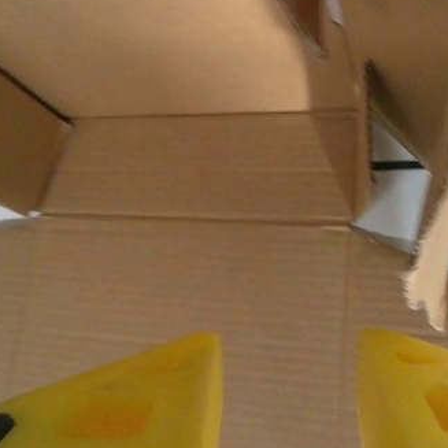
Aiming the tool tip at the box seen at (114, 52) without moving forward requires 2.5 in left and 0.7 in up.
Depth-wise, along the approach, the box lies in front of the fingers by 5.2 in.
